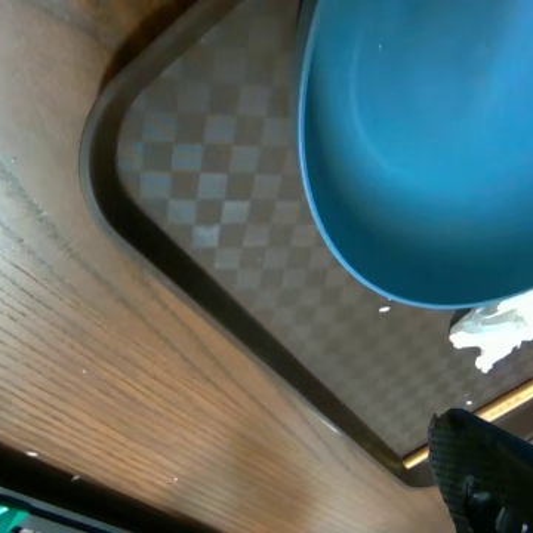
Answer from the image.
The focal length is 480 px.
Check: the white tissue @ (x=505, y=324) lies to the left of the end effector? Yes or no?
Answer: no
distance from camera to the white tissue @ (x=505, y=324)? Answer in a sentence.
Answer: The white tissue @ (x=505, y=324) sits about 28.9 cm away.
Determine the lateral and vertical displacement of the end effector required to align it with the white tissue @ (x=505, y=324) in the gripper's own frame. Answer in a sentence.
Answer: To line the gripper up with the white tissue @ (x=505, y=324) in its own frame, it should move 18.3 cm right and 8.6 cm down.
